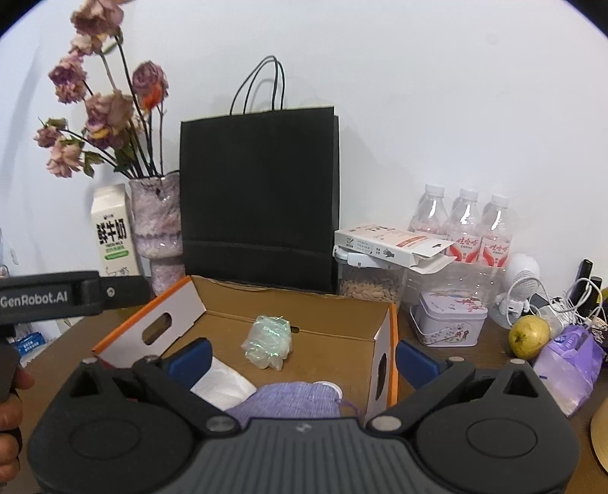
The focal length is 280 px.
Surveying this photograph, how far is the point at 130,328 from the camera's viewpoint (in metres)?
0.316

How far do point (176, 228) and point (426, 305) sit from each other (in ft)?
1.405

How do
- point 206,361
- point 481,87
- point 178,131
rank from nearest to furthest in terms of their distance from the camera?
point 206,361 → point 481,87 → point 178,131

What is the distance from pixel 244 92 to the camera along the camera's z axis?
0.429m

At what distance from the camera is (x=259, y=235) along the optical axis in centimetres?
41.4

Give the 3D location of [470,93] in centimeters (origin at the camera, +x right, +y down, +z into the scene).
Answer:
(28.0, -30.6, 34.4)

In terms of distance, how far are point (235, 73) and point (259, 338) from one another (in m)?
0.464

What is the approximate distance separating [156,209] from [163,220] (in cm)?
2.4

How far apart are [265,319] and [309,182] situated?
0.187 meters

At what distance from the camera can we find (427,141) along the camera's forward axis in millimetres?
401

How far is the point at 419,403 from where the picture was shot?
0.063 metres

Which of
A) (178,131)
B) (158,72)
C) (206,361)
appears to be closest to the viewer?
(206,361)

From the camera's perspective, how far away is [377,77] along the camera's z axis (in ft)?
1.230

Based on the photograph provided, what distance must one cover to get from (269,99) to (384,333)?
1.404 ft

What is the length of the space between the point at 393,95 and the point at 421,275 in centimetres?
30.7

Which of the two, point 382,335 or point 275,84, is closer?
point 382,335

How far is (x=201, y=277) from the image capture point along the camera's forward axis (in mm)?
445

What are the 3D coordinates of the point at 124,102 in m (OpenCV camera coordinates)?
(-0.267, -0.253, 0.296)

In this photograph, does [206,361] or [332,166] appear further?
[332,166]

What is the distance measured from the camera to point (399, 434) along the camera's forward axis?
5.2 cm

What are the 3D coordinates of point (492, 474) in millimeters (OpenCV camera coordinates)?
(35, 37, 33)

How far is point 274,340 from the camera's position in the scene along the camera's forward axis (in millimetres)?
337
